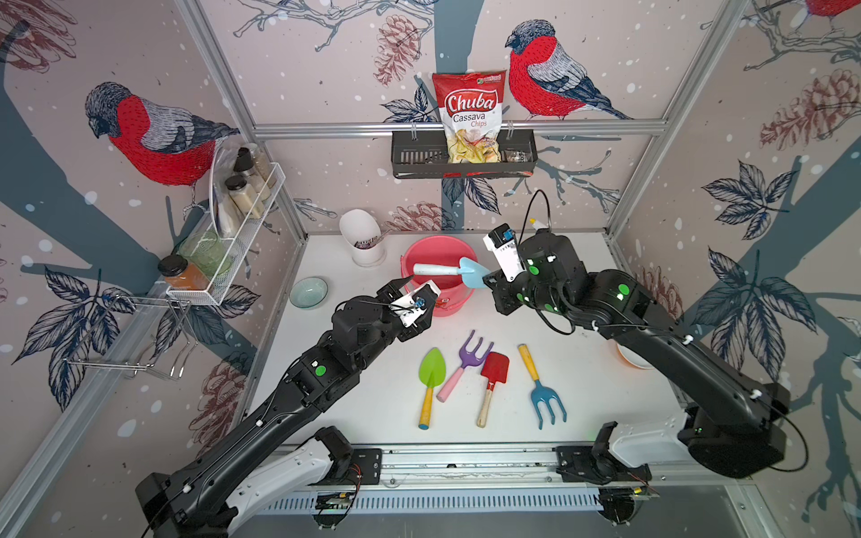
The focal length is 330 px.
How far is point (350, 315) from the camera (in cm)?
47.9
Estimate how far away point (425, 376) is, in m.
0.889
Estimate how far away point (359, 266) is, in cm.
112.4
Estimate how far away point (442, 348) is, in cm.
93.4
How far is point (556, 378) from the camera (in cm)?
89.9
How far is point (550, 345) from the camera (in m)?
0.932
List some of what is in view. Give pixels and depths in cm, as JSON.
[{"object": "blue toy fork yellow handle", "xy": [539, 392], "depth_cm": 85.2}, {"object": "purple toy rake pink handle", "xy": [466, 360], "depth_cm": 91.3}, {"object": "red toy spade wooden handle", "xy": [495, 368], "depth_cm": 87.3}]
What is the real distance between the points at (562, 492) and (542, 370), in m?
0.273
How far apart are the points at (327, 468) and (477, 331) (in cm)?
50.9
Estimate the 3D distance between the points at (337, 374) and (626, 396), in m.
0.764
